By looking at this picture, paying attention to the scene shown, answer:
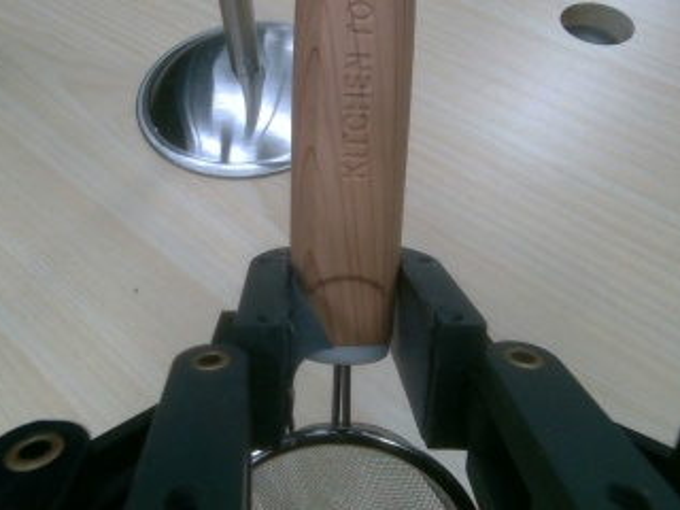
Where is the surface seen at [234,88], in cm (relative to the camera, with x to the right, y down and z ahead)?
(-6.9, -10.9, 29.6)

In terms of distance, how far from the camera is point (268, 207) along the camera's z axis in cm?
25.8

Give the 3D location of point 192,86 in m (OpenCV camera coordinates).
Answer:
(-0.098, -0.112, 0.298)

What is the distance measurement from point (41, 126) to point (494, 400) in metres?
0.321

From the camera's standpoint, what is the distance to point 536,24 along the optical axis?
34.5 cm

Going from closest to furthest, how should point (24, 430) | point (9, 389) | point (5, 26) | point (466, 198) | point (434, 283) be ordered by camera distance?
point (24, 430) → point (434, 283) → point (9, 389) → point (466, 198) → point (5, 26)

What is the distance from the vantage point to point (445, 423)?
0.081m

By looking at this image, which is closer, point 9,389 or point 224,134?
point 9,389

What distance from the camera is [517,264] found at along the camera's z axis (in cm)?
24.6

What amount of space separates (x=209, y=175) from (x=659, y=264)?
246mm

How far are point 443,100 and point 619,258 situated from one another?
13.8cm

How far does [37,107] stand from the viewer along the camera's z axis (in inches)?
11.43

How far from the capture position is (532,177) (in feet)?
0.901

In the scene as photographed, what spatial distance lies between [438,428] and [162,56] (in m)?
0.322

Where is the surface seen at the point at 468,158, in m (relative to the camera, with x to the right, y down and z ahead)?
(0.075, -0.057, 0.280)

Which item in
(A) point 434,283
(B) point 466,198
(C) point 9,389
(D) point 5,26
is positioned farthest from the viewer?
(D) point 5,26

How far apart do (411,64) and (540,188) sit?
0.203 metres

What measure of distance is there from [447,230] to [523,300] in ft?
0.170

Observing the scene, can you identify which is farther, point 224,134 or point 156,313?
point 224,134

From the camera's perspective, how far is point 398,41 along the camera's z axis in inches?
3.52

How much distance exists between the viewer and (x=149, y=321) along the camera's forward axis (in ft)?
0.725

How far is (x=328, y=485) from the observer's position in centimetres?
8.9
